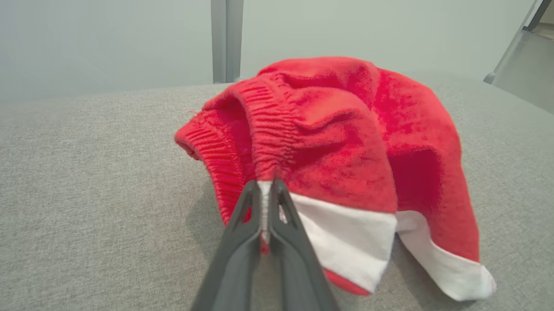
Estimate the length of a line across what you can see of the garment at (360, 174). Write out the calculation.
Real size: about 15.5 cm
Endpoints: (218, 95), (478, 239)
Size in the image = sqrt((478 - 218)^2 + (239 - 95)^2) = 297 px
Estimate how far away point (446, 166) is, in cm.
13.1
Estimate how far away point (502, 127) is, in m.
0.344
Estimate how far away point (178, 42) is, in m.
0.548
